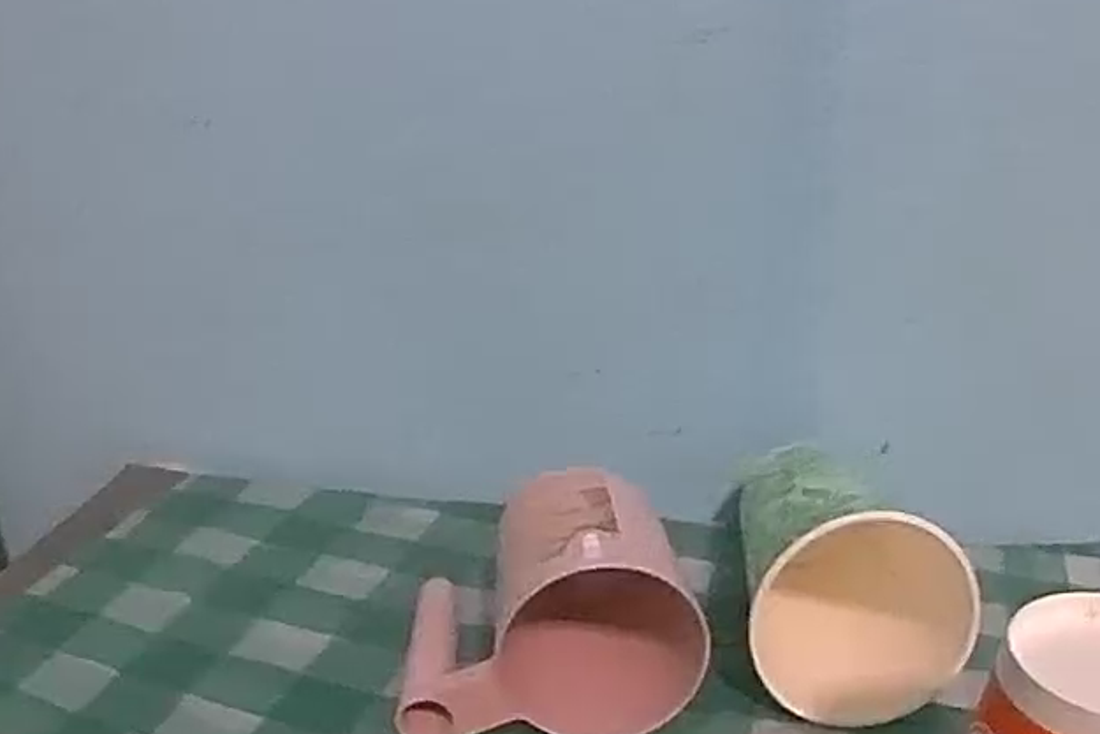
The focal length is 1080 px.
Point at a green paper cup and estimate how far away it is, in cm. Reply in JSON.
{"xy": [861, 597], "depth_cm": 41.4}
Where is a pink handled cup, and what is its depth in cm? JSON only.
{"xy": [597, 653], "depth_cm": 40.1}
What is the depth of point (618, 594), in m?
0.414
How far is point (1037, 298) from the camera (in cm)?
49.3
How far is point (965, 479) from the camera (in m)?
0.531
